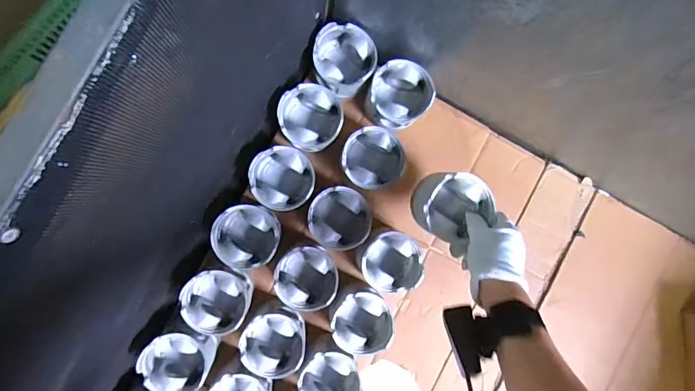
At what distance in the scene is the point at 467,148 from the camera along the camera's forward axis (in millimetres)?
669

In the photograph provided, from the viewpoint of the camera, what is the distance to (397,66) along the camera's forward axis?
1.921 feet

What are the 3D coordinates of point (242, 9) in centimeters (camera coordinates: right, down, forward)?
(-8.6, -15.3, 32.6)

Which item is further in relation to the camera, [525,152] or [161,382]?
[525,152]

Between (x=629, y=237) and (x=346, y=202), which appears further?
(x=629, y=237)

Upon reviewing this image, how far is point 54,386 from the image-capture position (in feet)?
1.277

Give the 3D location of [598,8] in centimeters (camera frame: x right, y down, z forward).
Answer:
(21.9, -16.3, 34.5)

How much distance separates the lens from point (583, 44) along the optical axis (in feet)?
1.307

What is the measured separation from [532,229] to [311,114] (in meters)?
0.416

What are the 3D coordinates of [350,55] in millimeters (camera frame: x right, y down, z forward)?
(5, -218, 621)

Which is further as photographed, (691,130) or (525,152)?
(525,152)

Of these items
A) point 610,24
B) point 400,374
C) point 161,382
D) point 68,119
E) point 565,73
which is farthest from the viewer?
point 400,374

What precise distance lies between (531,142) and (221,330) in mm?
576

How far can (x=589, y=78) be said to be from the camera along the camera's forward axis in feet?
1.450

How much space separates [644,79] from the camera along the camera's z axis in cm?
39.6

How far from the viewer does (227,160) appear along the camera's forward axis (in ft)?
1.859

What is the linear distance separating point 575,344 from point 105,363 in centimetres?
72.7

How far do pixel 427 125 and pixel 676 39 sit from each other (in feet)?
1.155

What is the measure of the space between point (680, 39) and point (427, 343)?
0.524m

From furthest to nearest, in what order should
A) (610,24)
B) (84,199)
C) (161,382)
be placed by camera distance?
1. (161,382)
2. (610,24)
3. (84,199)

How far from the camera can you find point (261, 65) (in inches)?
18.59

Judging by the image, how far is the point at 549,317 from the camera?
68.9cm

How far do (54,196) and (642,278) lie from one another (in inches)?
33.21
